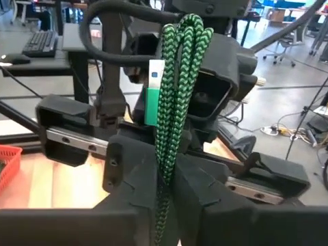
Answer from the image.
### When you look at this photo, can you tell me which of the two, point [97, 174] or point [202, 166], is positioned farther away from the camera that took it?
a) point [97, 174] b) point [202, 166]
a) point [97, 174]

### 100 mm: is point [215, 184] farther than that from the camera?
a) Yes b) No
b) No

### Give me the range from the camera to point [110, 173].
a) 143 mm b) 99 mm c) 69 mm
a) 143 mm

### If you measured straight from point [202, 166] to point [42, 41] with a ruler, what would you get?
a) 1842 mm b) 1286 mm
b) 1286 mm

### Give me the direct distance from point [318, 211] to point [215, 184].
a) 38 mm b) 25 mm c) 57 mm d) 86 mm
a) 38 mm

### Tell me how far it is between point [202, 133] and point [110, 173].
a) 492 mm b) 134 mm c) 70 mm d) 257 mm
c) 70 mm

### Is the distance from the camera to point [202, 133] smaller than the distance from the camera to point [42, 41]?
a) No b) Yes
b) Yes

